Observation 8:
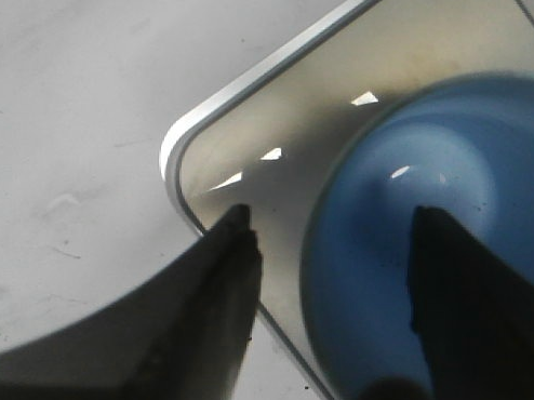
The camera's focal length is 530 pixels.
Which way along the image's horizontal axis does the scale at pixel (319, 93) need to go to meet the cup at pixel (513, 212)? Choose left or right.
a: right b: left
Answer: a
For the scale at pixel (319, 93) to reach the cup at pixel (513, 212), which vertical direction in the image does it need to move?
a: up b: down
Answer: b
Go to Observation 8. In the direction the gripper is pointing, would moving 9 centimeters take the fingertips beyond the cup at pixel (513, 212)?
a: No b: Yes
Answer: b
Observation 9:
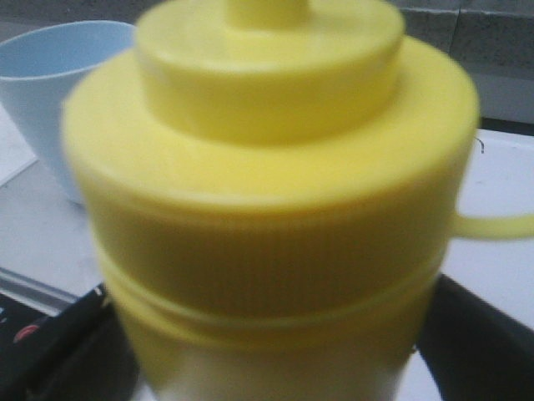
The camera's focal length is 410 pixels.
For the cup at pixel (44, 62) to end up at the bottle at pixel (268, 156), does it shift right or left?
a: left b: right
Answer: b
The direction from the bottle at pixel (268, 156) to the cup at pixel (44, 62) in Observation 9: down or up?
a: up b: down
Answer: a
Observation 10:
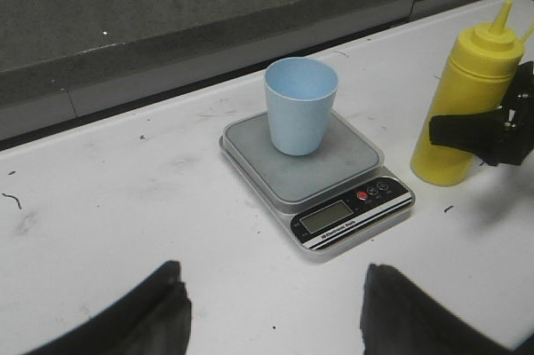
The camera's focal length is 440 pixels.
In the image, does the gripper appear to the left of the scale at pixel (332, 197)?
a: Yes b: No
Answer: a
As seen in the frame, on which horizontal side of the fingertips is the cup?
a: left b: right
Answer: b
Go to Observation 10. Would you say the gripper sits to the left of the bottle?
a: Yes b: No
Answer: a
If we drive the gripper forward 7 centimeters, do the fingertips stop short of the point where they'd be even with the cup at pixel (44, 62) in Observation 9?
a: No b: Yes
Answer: b
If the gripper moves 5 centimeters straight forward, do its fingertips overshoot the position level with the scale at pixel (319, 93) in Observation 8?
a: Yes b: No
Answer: b
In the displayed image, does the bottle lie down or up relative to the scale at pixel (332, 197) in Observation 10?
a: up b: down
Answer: a
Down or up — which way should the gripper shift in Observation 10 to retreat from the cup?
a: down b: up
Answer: a
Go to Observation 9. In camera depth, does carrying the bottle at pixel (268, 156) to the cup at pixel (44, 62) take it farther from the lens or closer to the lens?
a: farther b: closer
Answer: a
